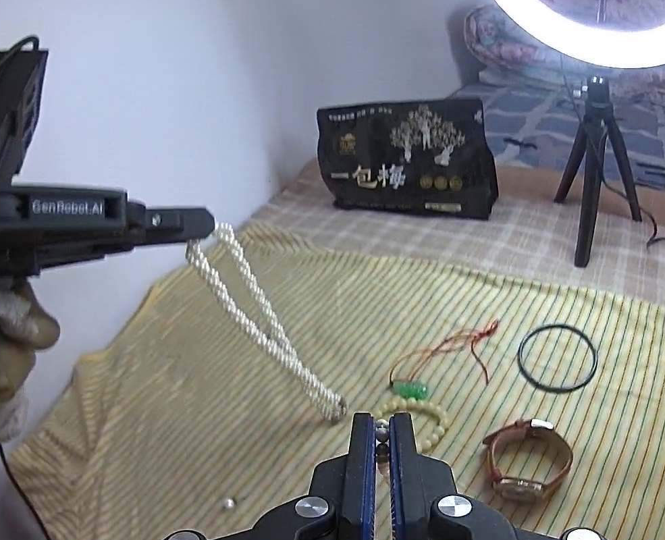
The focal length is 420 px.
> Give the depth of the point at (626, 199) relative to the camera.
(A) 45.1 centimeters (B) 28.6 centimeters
A
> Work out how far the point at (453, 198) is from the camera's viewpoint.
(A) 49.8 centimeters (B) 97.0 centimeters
A
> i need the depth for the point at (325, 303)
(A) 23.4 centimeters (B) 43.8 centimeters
B
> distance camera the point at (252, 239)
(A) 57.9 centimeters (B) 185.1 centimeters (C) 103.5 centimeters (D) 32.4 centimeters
A
